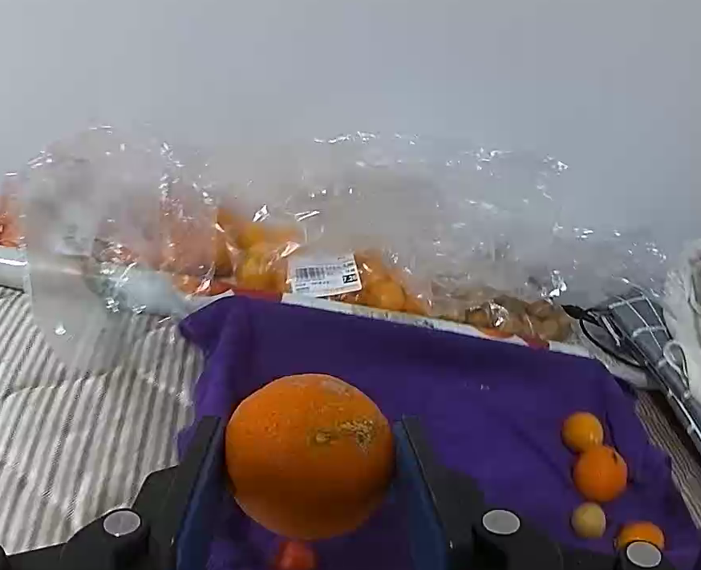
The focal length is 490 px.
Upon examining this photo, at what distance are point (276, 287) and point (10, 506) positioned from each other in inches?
10.23

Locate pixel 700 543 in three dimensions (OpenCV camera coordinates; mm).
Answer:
(247, 172, 242)

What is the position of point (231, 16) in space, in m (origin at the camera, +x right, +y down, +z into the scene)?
(-0.100, -0.237, 0.379)

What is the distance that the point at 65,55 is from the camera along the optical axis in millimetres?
365

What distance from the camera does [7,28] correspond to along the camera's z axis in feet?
1.104

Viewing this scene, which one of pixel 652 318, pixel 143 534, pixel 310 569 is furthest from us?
pixel 652 318

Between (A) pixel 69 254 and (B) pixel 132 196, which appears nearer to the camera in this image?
(A) pixel 69 254

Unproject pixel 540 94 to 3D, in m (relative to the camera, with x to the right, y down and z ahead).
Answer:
(0.199, -0.198, 0.459)

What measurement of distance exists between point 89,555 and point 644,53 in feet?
2.048

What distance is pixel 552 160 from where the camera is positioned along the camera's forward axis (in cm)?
42.0

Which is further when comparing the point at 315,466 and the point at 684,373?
the point at 684,373

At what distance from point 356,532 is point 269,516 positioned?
0.161 meters

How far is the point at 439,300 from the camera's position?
42.7 centimetres

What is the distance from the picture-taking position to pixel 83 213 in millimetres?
329

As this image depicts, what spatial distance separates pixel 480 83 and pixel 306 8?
0.181 m

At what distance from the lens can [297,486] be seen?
0.099 metres

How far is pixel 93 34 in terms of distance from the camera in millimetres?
362

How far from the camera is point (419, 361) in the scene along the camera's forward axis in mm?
369

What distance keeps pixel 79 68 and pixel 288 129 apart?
0.209m

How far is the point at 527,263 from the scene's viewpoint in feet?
1.474

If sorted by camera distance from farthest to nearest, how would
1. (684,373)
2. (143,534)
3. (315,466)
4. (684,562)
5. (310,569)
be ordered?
(684,373) > (684,562) > (310,569) > (315,466) > (143,534)

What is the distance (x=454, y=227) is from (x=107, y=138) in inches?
12.28

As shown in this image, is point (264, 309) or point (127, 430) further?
point (264, 309)
